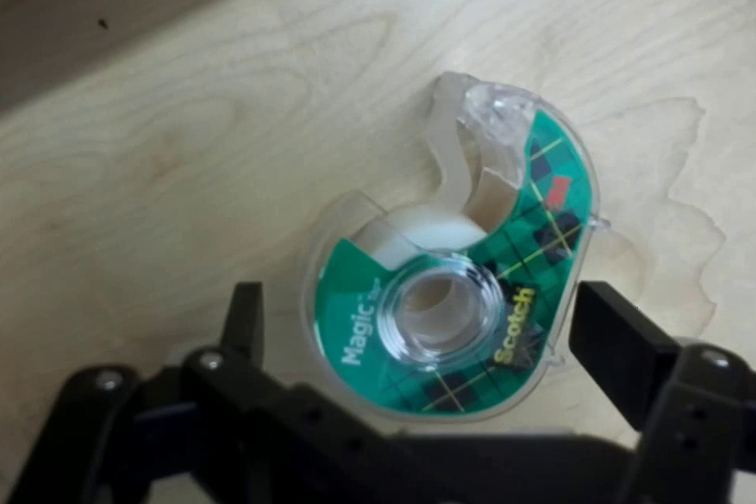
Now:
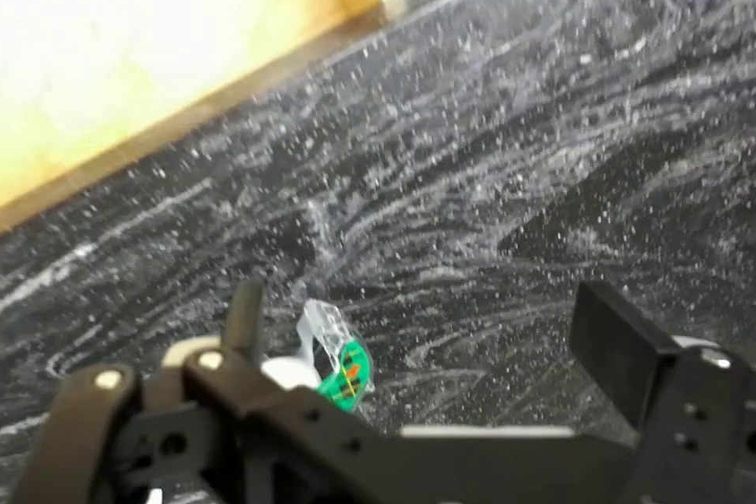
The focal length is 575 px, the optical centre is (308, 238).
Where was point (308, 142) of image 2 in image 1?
out of view
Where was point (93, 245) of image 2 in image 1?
out of view
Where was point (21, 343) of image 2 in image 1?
out of view
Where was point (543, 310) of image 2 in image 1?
out of view
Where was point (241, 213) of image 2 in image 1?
out of view
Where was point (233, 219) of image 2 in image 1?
out of view
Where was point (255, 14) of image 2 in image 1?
out of view
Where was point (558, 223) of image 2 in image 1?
out of view
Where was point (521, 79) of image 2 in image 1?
out of view
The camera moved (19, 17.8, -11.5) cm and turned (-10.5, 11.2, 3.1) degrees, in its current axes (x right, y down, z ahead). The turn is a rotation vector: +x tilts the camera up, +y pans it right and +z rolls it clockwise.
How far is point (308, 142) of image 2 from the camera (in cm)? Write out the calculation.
Same point in image 1: out of view, so can't triangulate
Depth by eye ≈ 26.6 cm
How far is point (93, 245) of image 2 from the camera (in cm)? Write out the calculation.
Same point in image 1: out of view, so can't triangulate
Depth by eye ≈ 26.2 cm
